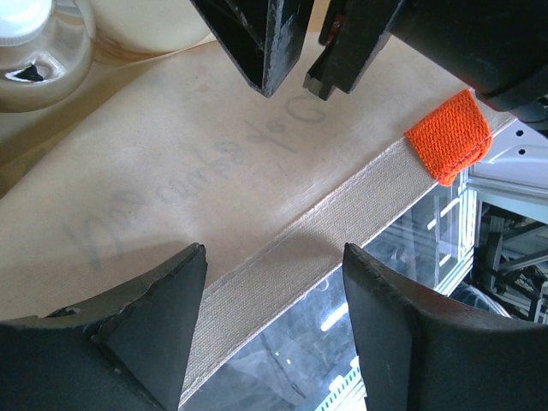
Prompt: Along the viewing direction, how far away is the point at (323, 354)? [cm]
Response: 55

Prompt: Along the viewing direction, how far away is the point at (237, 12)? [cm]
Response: 10

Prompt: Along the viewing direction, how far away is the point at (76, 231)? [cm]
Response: 15

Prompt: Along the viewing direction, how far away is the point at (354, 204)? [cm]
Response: 16

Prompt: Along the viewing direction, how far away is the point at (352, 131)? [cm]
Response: 17

